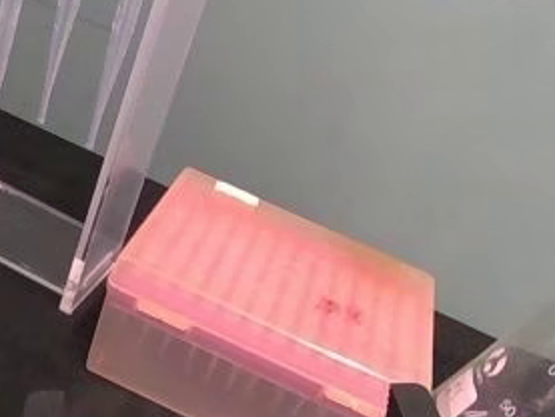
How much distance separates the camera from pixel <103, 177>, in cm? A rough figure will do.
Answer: 28
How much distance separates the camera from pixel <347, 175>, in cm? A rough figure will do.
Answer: 75
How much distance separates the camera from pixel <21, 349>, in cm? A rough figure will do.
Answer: 28
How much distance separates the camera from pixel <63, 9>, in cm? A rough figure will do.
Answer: 28
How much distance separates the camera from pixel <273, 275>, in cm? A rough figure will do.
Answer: 29
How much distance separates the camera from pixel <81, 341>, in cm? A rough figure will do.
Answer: 30
